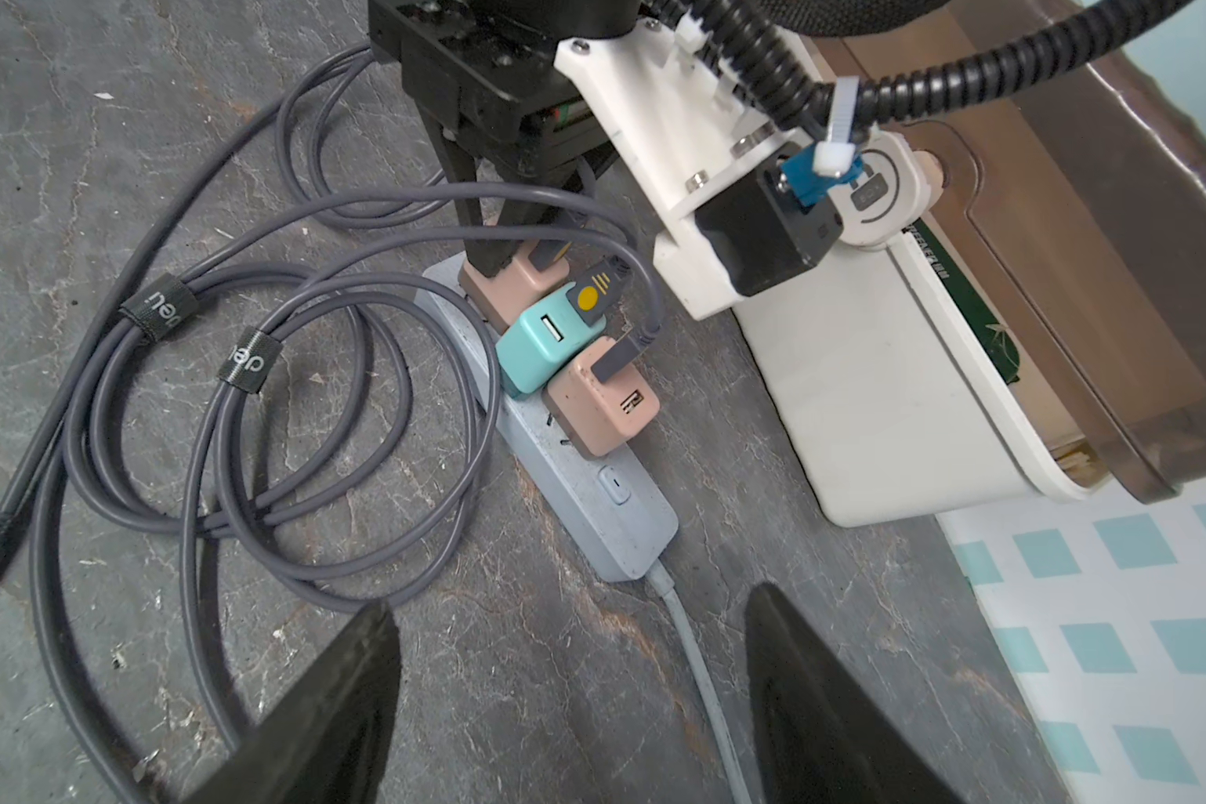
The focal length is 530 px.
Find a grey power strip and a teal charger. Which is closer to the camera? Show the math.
Grey power strip: at (612, 508), depth ≈ 25.5 cm
Teal charger: at (550, 332), depth ≈ 22.4 cm
Depths: 22.4 < 25.5
Closer: teal charger
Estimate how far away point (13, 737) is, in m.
0.160
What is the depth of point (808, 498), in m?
0.355
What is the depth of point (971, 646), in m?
0.366
